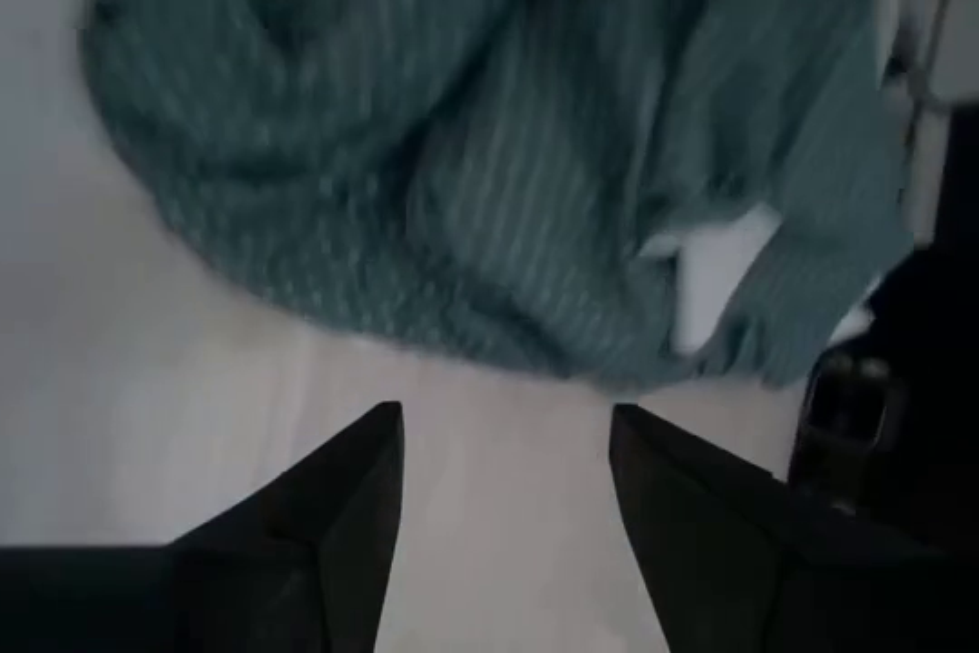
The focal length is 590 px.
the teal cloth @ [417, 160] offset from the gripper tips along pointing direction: 4.3 inches
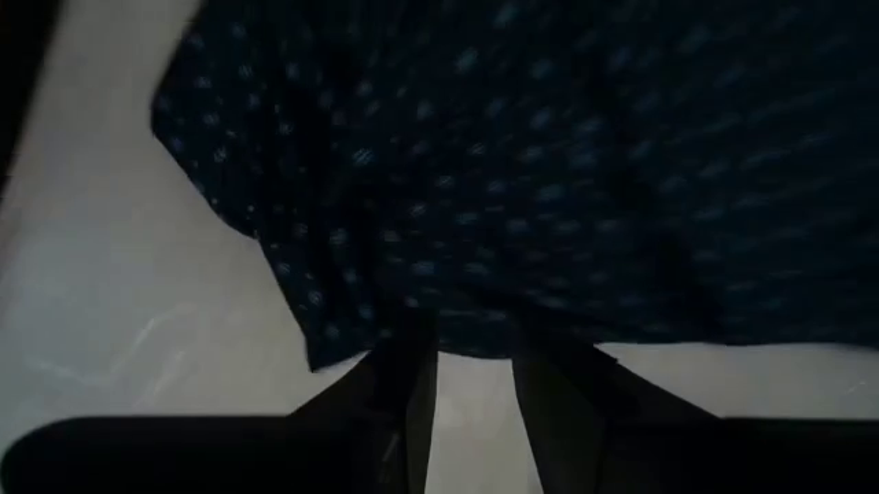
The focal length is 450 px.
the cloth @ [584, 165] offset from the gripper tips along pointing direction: 3.7 inches
